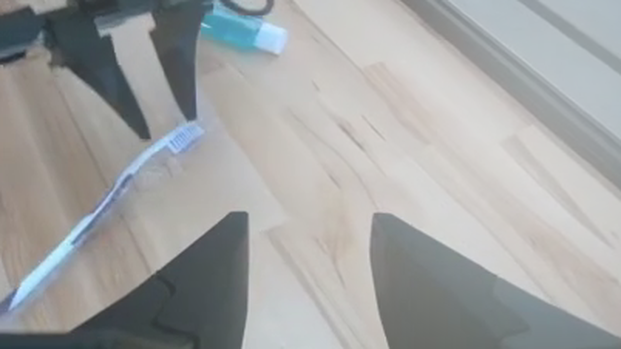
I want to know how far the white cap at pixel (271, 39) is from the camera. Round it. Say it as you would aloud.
Forty-two centimetres.
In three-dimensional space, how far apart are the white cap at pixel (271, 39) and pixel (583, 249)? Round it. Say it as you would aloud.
Twenty-eight centimetres.
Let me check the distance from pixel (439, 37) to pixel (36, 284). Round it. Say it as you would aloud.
Thirty-nine centimetres.
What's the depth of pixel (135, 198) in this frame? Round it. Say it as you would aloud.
Thirty-four centimetres.
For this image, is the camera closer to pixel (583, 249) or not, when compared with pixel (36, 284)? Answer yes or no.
No.
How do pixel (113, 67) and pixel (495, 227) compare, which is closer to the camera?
Pixel (113, 67).
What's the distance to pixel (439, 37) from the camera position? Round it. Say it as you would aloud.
Forty-seven centimetres.
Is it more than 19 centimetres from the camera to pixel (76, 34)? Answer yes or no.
Yes.
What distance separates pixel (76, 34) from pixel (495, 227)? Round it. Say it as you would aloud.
Thirty centimetres.
